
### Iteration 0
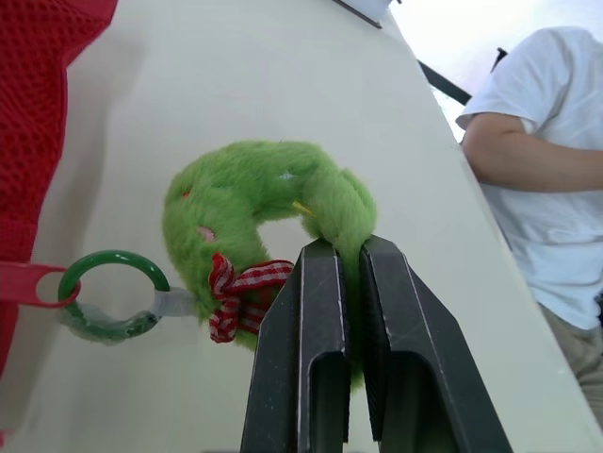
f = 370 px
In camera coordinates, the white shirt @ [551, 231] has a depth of seventy-two centimetres.
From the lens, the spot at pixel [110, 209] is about thirteen centimetres away.
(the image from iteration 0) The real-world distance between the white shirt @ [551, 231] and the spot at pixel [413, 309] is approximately eighty-one centimetres.

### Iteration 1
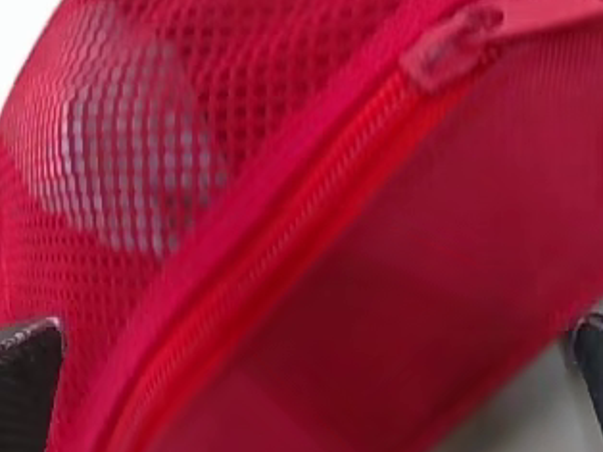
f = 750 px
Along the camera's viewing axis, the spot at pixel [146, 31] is fourteen centimetres out.

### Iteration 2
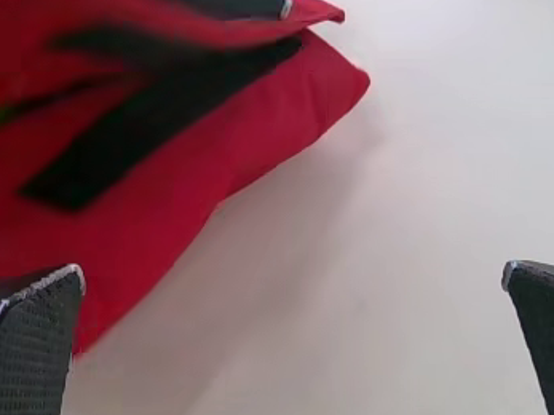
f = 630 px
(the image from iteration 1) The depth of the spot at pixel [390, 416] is ten centimetres.

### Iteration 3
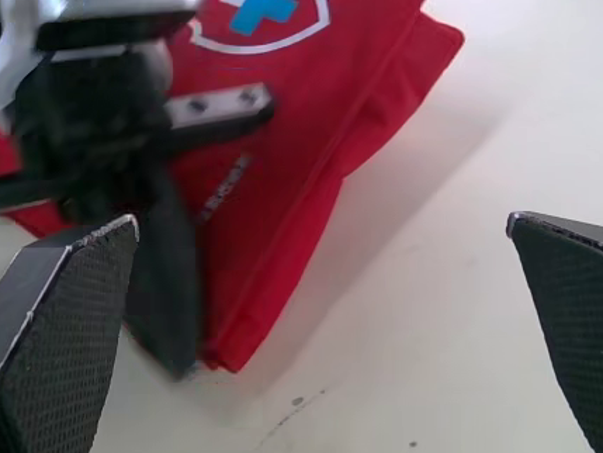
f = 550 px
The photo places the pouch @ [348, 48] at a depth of twenty-two centimetres.
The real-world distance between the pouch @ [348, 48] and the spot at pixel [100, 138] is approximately eleven centimetres.

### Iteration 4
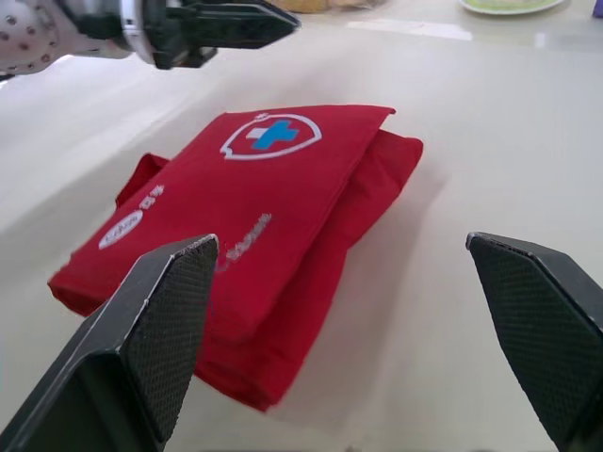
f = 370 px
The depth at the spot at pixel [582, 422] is six centimetres.
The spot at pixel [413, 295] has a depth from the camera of nineteen centimetres.
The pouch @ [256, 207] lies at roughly twenty centimetres from the camera.

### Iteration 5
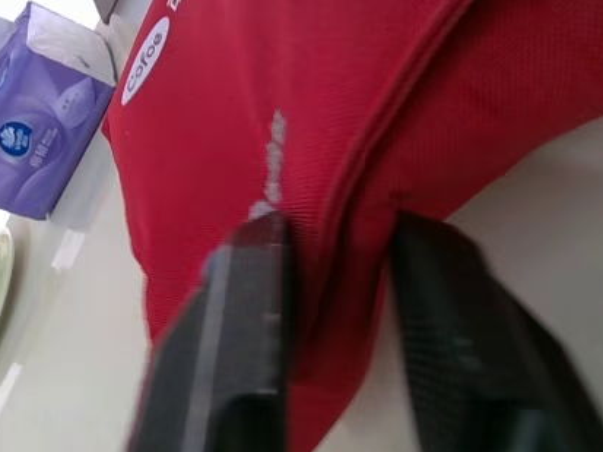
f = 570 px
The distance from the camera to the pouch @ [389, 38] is eight centimetres.
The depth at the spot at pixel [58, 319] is thirty-one centimetres.
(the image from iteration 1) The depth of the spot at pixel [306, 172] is ten centimetres.
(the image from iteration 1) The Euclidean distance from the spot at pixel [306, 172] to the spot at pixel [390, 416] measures three centimetres.
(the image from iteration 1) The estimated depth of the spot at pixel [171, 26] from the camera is fourteen centimetres.
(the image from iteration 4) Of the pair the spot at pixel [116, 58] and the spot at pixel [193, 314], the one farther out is the spot at pixel [116, 58].
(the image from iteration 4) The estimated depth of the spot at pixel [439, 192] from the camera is twenty-four centimetres.
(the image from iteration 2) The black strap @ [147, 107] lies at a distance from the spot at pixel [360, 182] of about ten centimetres.
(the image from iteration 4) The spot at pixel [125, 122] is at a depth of forty centimetres.
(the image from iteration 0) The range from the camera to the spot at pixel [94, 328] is nine centimetres.
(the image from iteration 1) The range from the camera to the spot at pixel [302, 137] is eleven centimetres.
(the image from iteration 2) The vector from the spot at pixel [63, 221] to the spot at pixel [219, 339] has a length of six centimetres.
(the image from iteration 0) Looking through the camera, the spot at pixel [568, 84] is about sixty-six centimetres away.
